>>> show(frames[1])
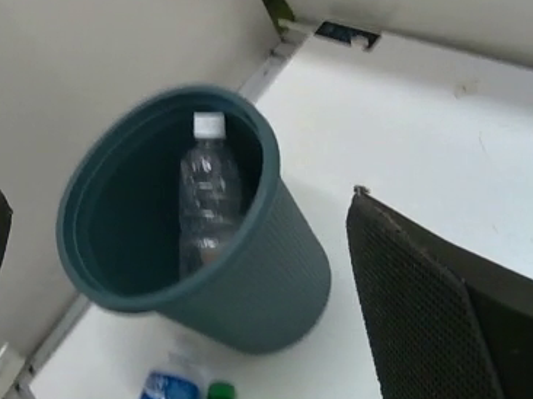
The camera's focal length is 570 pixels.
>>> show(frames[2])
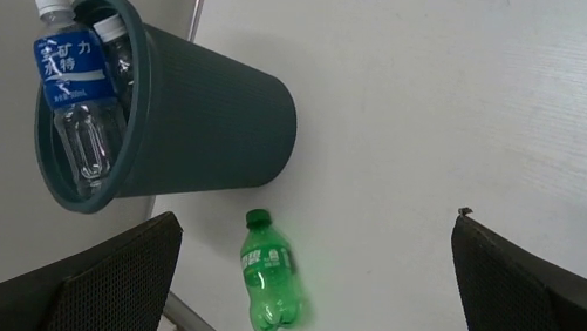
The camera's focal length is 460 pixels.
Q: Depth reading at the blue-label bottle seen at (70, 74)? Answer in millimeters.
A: I'd estimate 463 mm.
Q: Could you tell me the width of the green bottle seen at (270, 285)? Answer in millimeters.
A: 70 mm or so.
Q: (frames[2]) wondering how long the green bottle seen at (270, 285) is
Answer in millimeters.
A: I'd guess 157 mm.
